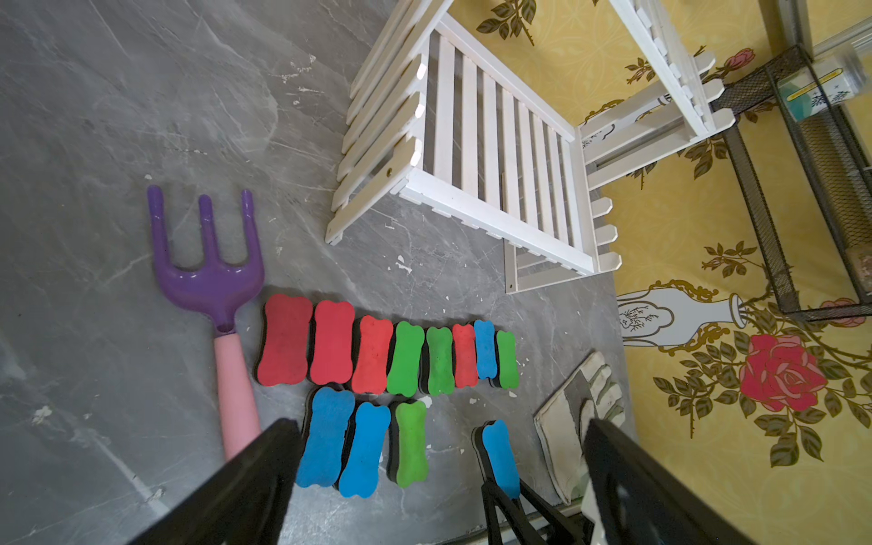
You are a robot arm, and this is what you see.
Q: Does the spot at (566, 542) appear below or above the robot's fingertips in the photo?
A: below
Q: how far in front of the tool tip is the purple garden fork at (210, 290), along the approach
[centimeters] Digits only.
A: 15.0
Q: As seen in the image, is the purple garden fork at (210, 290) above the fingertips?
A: yes
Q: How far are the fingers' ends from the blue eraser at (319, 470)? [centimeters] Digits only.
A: 22.2
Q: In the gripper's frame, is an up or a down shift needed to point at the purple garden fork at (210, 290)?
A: down
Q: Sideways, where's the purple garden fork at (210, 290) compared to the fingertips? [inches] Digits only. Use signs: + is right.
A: -7.3
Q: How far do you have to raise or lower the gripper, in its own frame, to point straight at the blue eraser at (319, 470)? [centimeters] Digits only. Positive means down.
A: 17.4
